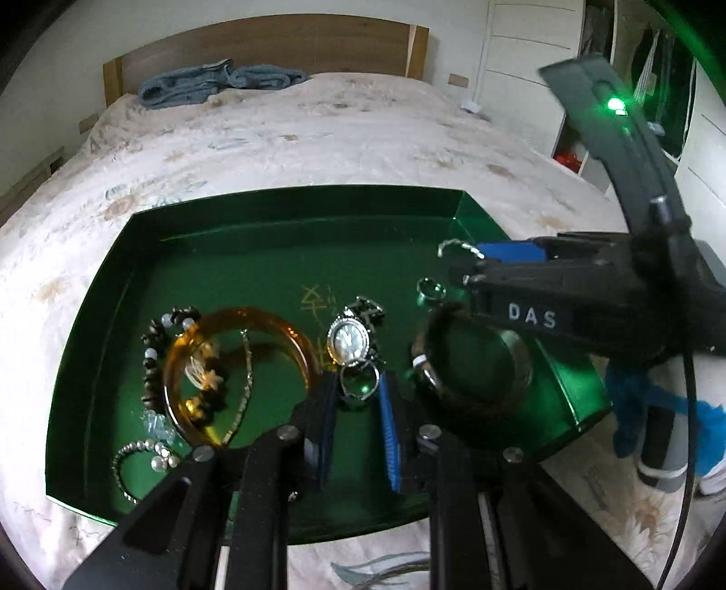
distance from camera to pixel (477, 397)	13 cm
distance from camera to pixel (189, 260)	18 cm
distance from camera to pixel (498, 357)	15 cm
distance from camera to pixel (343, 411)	12 cm
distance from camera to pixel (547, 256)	14 cm
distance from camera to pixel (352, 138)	41 cm
